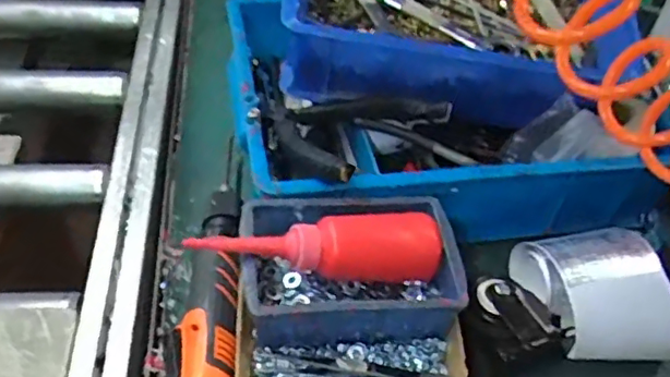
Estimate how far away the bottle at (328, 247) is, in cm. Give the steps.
Endpoints: (185, 247), (440, 233)
True span ≈ 17.0 cm
Span in the image = √((440 − 185)² + (247 − 233)²) = 255 px
Focal length ≈ 660 px
Depth = focal length × true span ÷ span in the image = 660 × 17.0 ÷ 255 = 44.0 cm
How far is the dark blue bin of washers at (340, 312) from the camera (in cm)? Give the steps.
Endpoints: (242, 277), (464, 268)
True span ≈ 15.2 cm
Span in the image = √((464 − 242)² + (277 − 268)²) = 222 px
Depth = focal length × true span ÷ span in the image = 660 × 15.2 ÷ 222 = 45.2 cm
